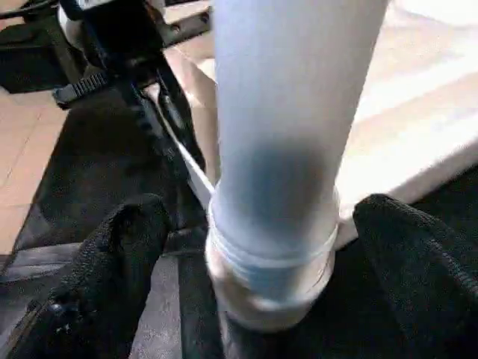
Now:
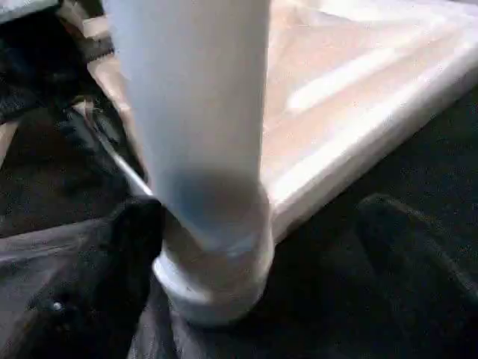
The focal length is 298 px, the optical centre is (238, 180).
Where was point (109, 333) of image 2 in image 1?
on the gripper
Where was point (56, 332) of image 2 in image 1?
on the gripper
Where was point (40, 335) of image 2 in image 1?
on the gripper
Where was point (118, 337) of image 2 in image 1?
on the gripper
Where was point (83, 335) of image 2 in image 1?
on the gripper
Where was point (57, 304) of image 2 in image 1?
on the gripper
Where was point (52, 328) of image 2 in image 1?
on the gripper
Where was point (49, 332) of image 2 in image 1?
on the gripper
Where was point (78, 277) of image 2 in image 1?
on the gripper
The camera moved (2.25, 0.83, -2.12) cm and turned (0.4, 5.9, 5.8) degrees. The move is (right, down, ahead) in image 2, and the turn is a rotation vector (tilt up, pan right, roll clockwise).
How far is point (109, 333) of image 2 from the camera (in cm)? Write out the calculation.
In image 1: it moves with the camera, so can't triangulate
Depth ≈ 6.4 cm
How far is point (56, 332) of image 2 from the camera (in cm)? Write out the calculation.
In image 1: it moves with the camera, so can't triangulate
Depth ≈ 5.1 cm
